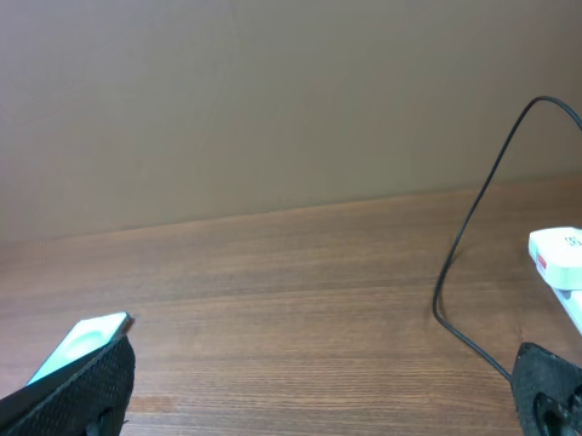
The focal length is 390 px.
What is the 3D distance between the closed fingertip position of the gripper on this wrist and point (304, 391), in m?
0.25

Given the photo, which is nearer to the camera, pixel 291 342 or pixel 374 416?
pixel 374 416

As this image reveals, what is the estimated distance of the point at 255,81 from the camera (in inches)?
22.83

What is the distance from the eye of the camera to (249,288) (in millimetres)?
471

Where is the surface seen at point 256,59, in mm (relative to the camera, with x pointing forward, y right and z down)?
(565, -48, -226)

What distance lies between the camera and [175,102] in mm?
621

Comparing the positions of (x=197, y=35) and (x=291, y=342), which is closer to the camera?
(x=291, y=342)

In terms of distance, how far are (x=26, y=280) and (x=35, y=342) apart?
0.21 m

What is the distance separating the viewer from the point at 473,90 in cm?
51.8

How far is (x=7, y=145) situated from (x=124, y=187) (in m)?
0.21

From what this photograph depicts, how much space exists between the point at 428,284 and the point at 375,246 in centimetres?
10.4

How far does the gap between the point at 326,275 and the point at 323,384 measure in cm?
15.6

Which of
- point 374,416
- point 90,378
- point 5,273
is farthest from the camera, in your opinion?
point 5,273

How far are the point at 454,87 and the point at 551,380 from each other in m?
0.52

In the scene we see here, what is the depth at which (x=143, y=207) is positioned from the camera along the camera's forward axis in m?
0.73

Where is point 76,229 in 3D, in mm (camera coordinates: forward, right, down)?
(782, -406, 22)

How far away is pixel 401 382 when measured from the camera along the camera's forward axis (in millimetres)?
300

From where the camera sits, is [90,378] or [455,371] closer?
[90,378]

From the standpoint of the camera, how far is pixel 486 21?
47.8 cm

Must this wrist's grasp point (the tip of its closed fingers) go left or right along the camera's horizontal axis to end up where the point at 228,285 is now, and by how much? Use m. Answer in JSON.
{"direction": "left", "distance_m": 0.083}

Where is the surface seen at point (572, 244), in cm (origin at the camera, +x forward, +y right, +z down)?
(30.7, 23.5, 2.2)

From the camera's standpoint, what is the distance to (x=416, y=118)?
21.74 inches

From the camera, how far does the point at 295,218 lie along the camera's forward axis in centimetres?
61.8

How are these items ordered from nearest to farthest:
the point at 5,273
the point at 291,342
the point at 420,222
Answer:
the point at 291,342, the point at 420,222, the point at 5,273

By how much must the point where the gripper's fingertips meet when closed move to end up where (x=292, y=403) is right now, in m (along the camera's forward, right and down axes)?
(0.215, -0.006, 0.112)

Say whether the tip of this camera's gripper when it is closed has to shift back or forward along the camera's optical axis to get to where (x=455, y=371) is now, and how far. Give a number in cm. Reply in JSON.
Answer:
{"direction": "forward", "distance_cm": 20.0}

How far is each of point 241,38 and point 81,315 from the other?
42.4 centimetres
